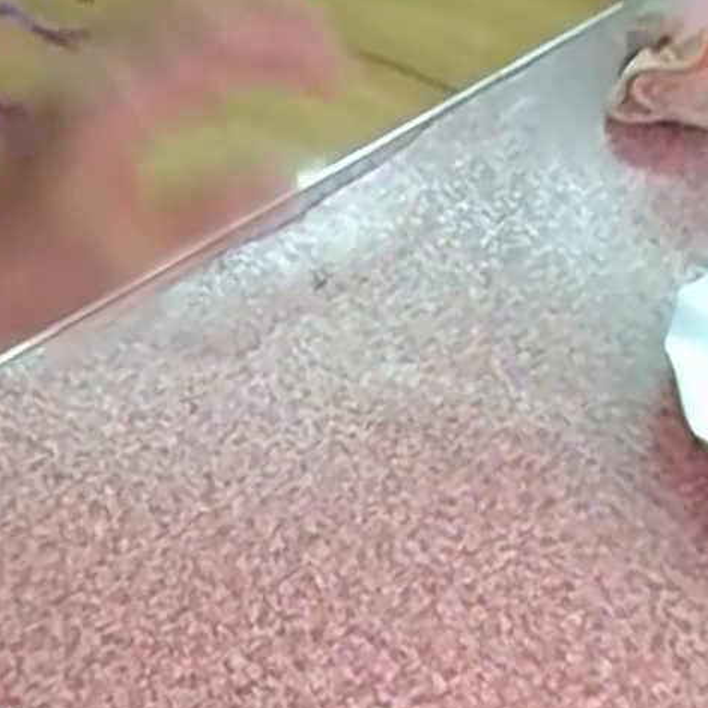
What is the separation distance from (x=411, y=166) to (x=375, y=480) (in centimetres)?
21.1

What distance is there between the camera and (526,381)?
0.427 metres

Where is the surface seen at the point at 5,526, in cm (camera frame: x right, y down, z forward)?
(-13.0, 6.4, 38.2)

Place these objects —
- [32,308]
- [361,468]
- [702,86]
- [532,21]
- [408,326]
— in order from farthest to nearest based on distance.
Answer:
[532,21] > [702,86] > [408,326] > [361,468] > [32,308]

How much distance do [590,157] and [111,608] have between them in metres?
0.349

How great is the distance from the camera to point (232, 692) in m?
0.331

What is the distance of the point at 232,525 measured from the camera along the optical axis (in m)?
0.377

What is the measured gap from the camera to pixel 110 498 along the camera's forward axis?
1.281 feet

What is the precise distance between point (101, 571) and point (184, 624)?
3.9 centimetres

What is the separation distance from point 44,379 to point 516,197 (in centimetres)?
25.1

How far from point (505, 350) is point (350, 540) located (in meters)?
0.119

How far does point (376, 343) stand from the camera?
0.444m

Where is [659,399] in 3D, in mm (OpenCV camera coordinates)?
(126, 19, 414)

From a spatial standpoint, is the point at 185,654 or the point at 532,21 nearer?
the point at 185,654

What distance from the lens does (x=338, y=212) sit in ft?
1.684

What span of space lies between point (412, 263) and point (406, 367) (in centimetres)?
7.2

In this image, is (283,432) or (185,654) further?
(283,432)

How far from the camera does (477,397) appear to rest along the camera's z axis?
0.421m

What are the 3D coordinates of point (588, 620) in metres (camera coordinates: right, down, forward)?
(0.080, 0.090, 0.344)

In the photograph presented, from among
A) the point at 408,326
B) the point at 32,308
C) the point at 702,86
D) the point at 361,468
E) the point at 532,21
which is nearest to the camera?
the point at 32,308

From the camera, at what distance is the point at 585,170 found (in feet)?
1.769

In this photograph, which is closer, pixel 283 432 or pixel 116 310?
pixel 283 432

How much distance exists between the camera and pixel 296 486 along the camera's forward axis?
1.286ft
